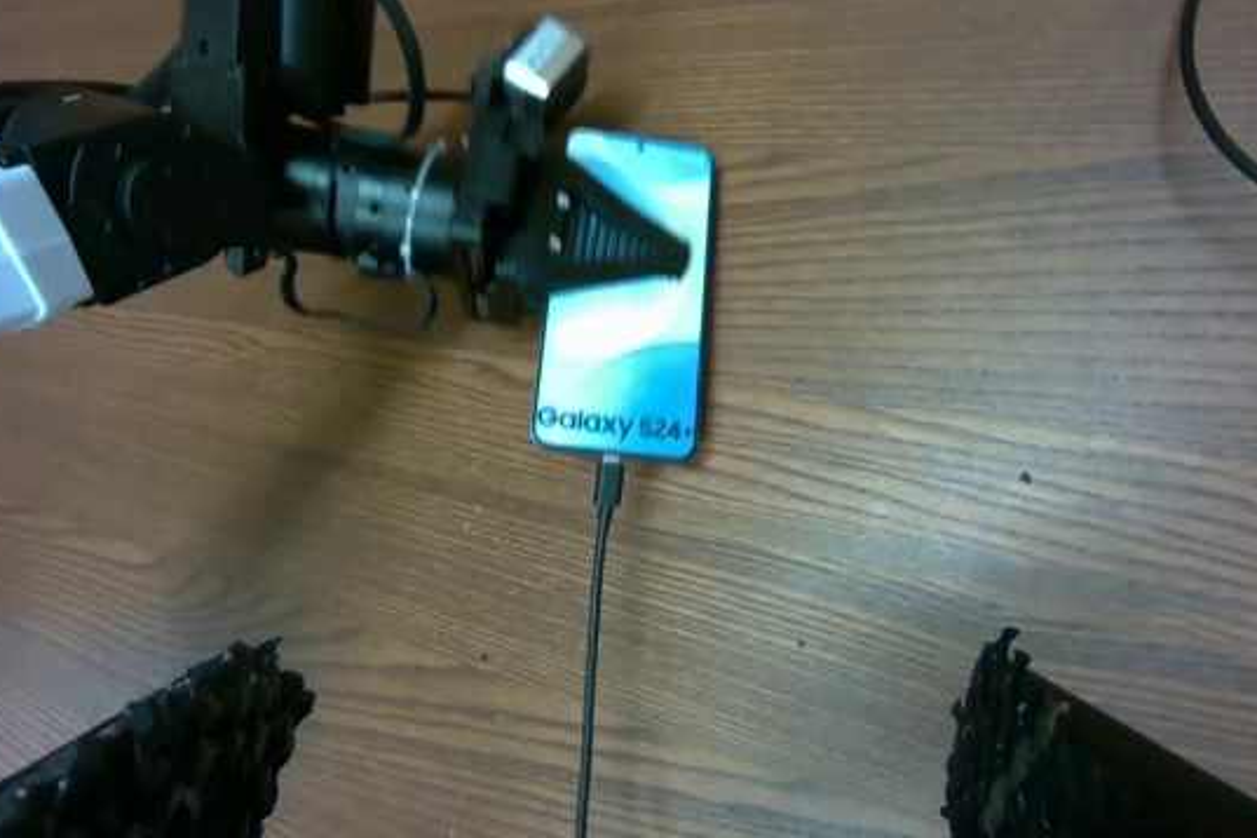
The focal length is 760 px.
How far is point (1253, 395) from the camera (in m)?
0.281
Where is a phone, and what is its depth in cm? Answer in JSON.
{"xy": [627, 329], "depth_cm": 35.0}
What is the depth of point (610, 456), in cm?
35.8
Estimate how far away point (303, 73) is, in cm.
30.2
